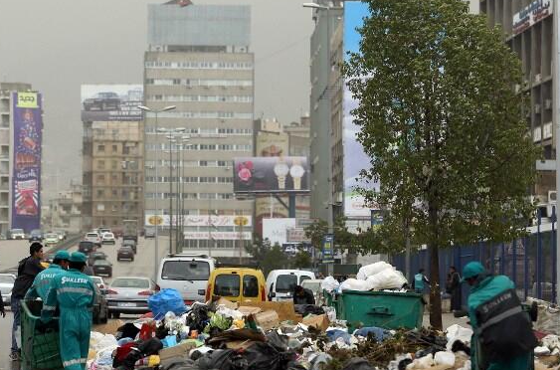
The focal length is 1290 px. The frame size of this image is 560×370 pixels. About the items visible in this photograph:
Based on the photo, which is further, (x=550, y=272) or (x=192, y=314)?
(x=550, y=272)

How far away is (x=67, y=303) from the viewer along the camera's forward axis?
1331cm

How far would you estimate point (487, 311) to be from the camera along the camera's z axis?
11.3 metres

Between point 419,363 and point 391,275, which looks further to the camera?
point 391,275

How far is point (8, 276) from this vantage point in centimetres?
5141

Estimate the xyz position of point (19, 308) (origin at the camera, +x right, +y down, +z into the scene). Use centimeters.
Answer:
(-386, 184, 1913)

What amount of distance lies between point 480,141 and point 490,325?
1405cm

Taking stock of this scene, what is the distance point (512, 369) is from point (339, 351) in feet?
14.2

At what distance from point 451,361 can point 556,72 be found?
16.9 metres

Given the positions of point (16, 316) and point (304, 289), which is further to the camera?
point (304, 289)

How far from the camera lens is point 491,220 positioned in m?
25.1

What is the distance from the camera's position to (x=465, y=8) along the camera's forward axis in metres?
25.9

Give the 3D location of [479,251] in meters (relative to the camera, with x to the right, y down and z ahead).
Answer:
(6.50, 2.15, 42.08)

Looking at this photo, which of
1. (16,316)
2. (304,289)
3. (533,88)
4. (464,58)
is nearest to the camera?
(16,316)

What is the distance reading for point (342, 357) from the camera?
15099mm

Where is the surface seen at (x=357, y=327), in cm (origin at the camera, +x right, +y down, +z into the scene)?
(123, 226, 2044)

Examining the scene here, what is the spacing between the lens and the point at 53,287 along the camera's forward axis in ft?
44.1

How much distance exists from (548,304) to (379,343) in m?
10.4

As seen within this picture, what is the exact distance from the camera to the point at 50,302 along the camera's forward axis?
13614mm

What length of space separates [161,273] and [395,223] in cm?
1078

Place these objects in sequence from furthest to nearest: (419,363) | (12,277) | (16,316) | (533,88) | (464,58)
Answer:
(533,88)
(12,277)
(464,58)
(16,316)
(419,363)

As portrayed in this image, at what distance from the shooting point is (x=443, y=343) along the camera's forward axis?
16.2m

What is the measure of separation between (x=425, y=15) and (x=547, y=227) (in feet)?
43.9
